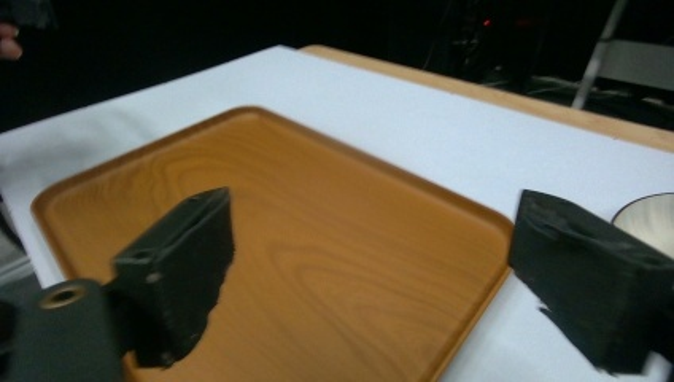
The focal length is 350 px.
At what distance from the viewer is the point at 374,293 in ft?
0.785

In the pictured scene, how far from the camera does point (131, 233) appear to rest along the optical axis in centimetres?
29.8

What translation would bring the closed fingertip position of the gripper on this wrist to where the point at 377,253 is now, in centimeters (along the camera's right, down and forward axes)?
(2.3, 4.2, 15.5)

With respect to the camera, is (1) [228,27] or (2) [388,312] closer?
(2) [388,312]

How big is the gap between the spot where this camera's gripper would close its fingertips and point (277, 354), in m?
0.142

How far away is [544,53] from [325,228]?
212.1 centimetres

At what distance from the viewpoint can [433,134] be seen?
1.341 feet

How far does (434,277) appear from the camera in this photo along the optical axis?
0.810 feet

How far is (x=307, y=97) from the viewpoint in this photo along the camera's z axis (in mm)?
508

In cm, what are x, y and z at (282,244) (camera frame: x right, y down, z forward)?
(-4.4, 4.3, 28.0)

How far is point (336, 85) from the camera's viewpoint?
0.542 meters

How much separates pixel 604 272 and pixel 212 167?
0.359 metres

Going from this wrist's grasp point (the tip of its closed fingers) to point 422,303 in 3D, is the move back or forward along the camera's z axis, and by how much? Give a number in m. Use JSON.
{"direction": "forward", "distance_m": 0.119}

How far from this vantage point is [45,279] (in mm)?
263

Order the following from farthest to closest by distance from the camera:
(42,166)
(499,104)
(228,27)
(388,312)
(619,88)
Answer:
(619,88) → (228,27) → (499,104) → (42,166) → (388,312)

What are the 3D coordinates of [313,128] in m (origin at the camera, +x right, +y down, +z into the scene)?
(-0.028, -0.078, 0.435)

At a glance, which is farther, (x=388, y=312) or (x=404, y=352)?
(x=388, y=312)

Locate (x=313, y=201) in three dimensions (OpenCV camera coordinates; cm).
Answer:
(-2.1, 1.0, 32.0)

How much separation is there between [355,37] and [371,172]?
1.459 meters

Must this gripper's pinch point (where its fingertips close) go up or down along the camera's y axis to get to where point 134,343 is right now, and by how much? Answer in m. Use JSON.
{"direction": "down", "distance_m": 0.022}

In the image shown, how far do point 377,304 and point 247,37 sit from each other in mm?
1155

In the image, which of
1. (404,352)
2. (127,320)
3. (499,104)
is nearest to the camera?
(127,320)

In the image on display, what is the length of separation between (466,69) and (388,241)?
1953 millimetres

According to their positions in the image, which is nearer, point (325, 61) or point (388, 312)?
point (388, 312)

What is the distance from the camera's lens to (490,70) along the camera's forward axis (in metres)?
2.113

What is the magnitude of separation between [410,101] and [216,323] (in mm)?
378

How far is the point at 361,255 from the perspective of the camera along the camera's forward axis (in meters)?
0.267
